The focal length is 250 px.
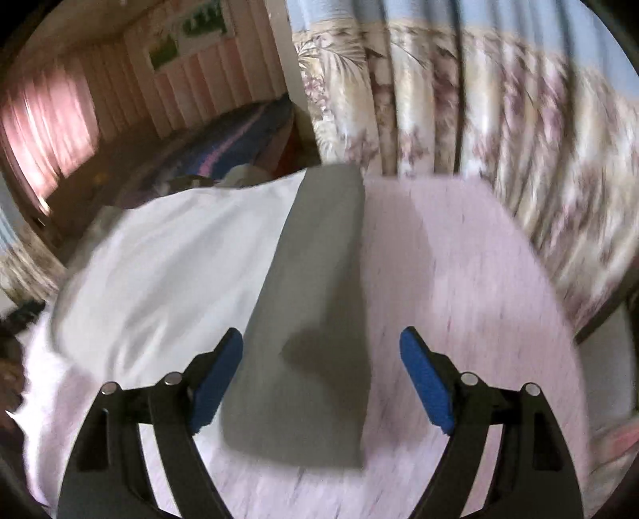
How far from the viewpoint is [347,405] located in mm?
151

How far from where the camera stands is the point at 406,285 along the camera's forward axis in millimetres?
216

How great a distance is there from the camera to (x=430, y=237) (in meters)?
0.250

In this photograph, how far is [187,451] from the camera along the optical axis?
0.133 feet

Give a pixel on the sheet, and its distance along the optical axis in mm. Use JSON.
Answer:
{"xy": [459, 279], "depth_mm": 207}

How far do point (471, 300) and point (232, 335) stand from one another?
197 mm

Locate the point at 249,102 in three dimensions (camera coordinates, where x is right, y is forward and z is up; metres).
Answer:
(-0.873, 2.475, 1.988)

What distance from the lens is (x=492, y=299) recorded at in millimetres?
184

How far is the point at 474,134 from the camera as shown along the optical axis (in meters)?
0.281

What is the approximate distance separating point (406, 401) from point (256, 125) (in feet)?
5.949

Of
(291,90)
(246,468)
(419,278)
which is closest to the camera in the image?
(246,468)

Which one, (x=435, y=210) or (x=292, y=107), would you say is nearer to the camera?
(x=435, y=210)

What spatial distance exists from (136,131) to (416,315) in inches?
150.57

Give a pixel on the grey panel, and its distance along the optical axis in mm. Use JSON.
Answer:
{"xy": [315, 303], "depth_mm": 186}

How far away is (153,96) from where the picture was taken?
87.60 inches

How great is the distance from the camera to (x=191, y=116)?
2557 millimetres

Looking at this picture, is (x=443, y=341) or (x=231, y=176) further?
(x=231, y=176)

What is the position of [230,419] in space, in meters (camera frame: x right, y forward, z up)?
(-0.066, 0.146, -0.115)

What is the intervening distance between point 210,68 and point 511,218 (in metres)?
3.360
